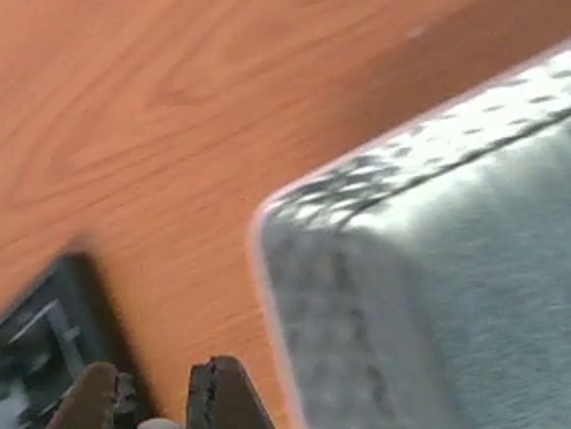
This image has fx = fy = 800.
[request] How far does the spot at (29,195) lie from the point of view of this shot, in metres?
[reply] 0.339
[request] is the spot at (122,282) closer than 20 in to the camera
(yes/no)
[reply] Yes
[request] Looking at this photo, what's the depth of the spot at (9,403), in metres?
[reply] 0.307
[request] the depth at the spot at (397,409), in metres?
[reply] 0.230
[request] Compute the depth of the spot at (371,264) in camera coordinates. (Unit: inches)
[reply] 9.5
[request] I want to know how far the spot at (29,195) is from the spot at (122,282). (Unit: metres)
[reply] 0.071
